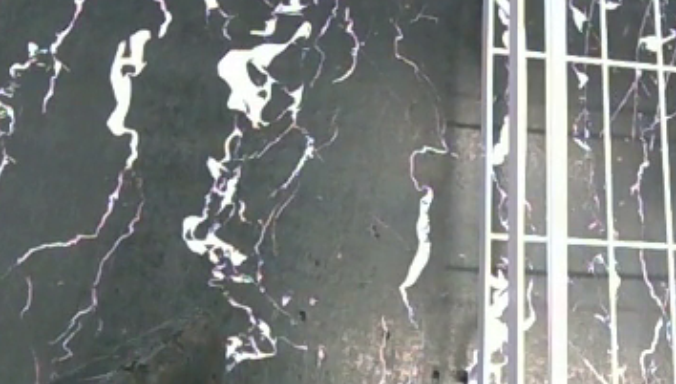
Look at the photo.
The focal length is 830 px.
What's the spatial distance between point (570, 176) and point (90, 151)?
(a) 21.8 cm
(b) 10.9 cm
(a)
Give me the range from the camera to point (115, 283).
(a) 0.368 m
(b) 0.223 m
(a)
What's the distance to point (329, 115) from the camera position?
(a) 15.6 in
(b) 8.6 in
(a)
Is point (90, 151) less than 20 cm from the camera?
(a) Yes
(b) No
(b)
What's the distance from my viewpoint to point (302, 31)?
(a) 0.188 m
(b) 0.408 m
(b)
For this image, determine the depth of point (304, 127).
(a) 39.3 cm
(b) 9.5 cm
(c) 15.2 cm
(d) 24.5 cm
(a)
